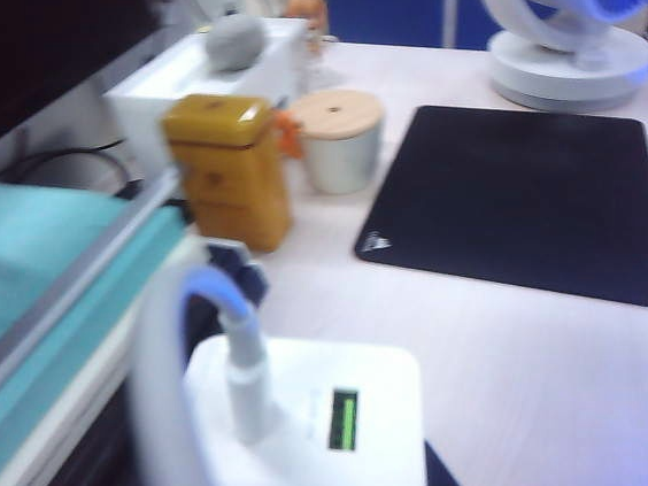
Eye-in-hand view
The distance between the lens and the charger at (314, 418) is 9 centimeters.
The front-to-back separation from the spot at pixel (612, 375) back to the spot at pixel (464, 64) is 43 centimeters.
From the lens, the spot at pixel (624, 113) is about 62 centimeters away.
